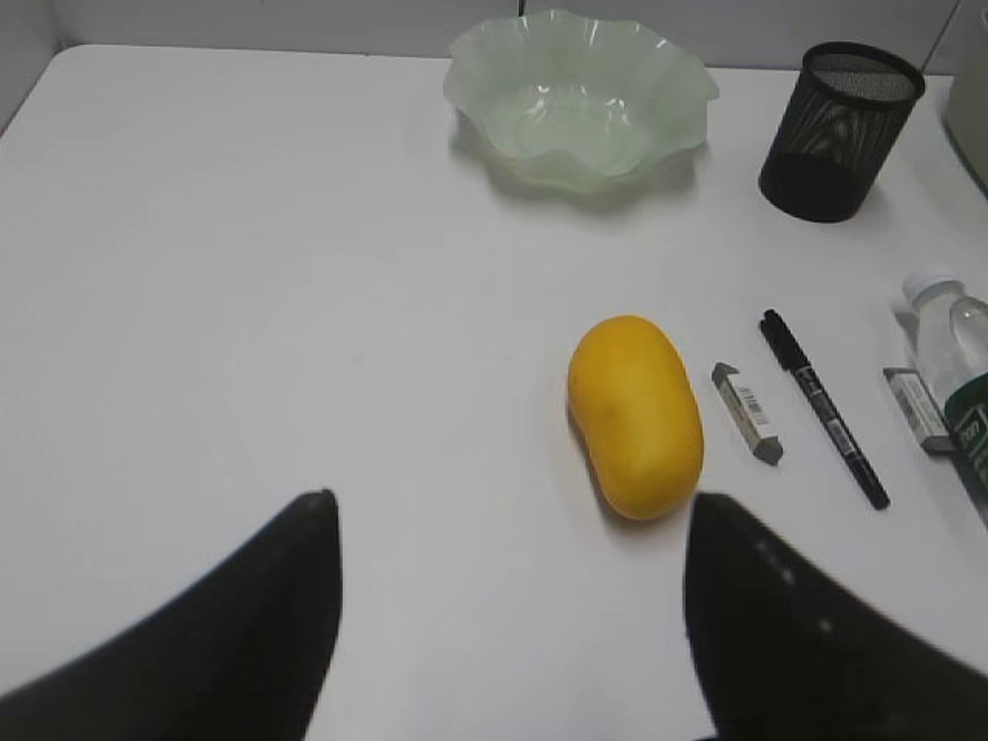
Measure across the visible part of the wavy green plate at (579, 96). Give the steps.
Physical size: about 19.5 cm
Opposite edges: (443, 84), (705, 124)
Size in the image = sqrt((705 - 443)^2 + (124 - 84)^2) = 265 px
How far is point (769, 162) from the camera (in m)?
0.576
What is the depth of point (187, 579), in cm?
35.3
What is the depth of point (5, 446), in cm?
39.2
